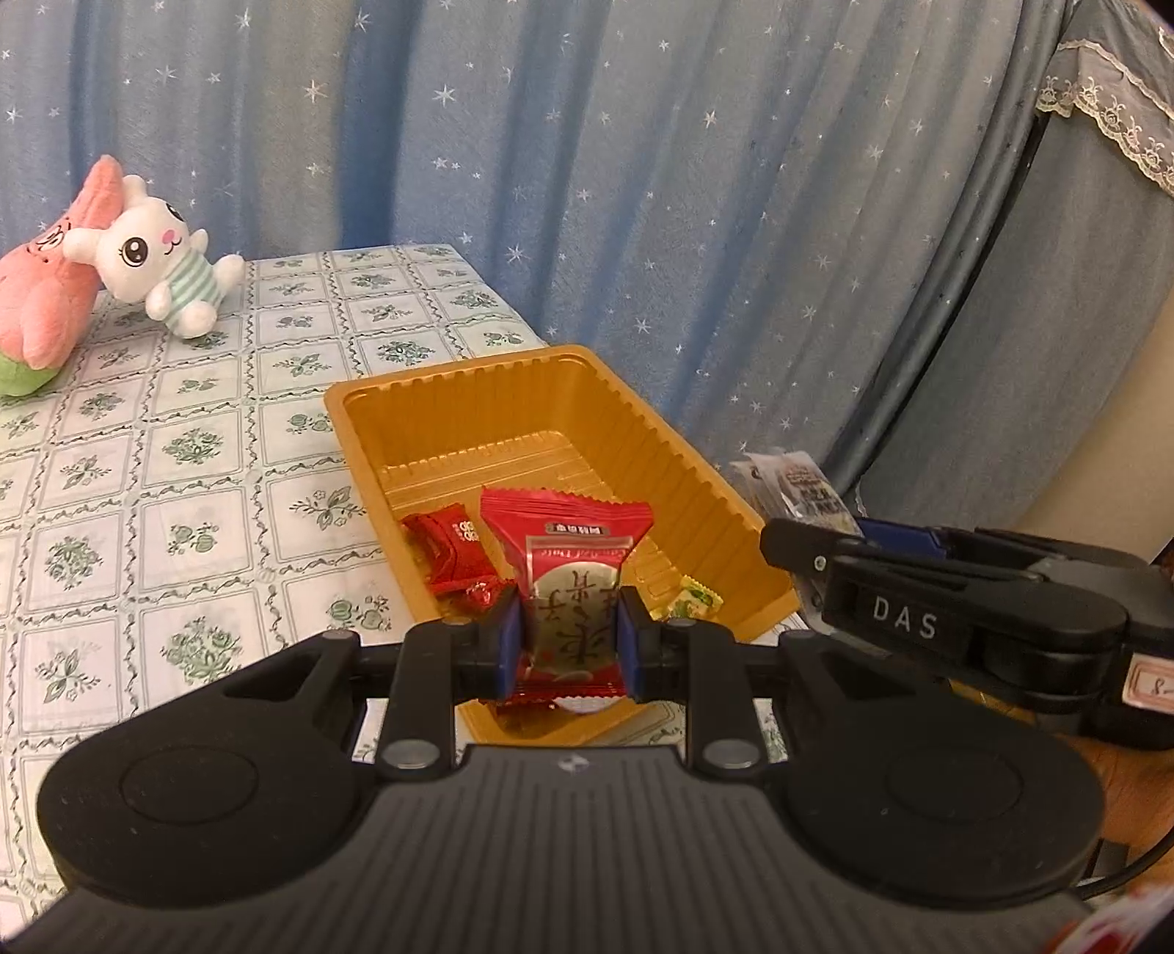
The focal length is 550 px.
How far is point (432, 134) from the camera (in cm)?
63.6
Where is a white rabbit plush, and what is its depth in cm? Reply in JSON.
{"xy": [166, 261], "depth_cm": 38.2}
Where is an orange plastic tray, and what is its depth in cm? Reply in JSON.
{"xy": [470, 382], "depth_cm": 38.7}
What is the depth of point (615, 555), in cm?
13.9
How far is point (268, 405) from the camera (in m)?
0.392
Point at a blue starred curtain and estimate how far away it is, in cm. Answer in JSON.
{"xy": [661, 184], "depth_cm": 75.2}
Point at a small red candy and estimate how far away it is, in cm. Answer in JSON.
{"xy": [450, 540], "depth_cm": 31.3}
